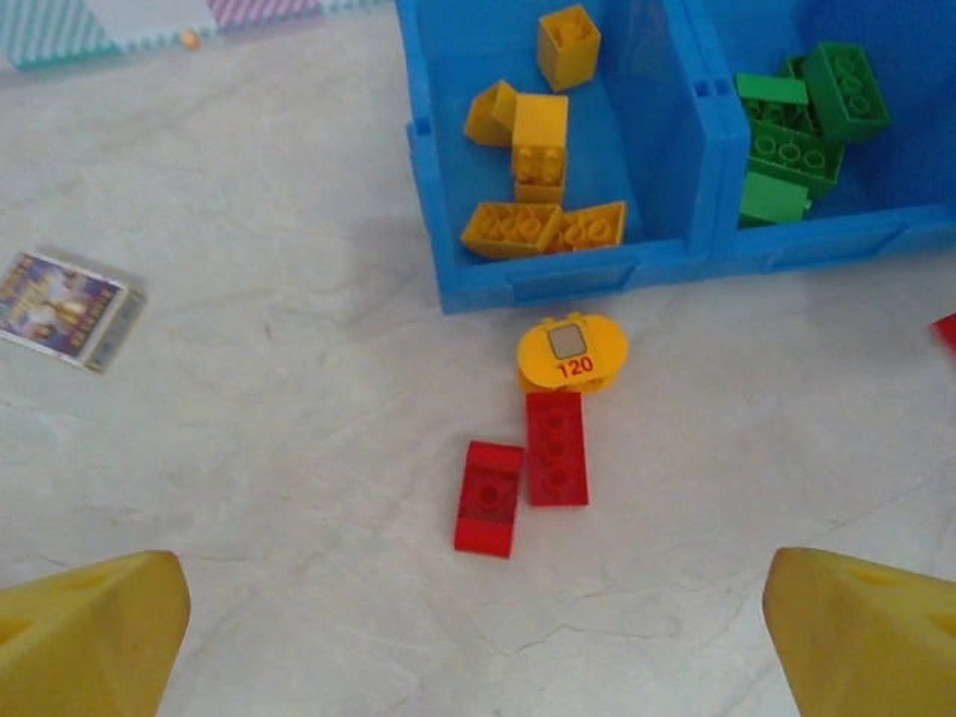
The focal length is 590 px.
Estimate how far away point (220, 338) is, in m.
0.385
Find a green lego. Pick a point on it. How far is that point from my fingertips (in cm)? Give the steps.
Where the fingertips would meet: pixel (474, 582), depth ≈ 9.3 cm
Green lego: pixel (838, 75), depth ≈ 37.3 cm
Ahead = object depth - fingertip depth = 37.3 - 9.3 = 28.0 cm
Right of the fingertips ≈ 23.7 cm
Down from the fingertips ≈ -21.8 cm
Straight-line distance = √(ahead² + right² + down²) = √(28.0² + 23.7² + (-21.8)²) = 42.7 cm
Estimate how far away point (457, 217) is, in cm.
40.5
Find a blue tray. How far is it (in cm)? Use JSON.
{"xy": [659, 133], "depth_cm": 34.5}
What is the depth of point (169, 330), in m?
0.388
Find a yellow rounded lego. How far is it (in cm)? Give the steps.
Position in the image: (575, 351)
Edge pixels: (517, 352), (626, 352)
Apparent size = 626 - 517 = 109 px
Physical size ≈ 6.2 cm
Depth = focal length × physical size / apparent size = 590 × 6.2 / 109 = 33.6 cm
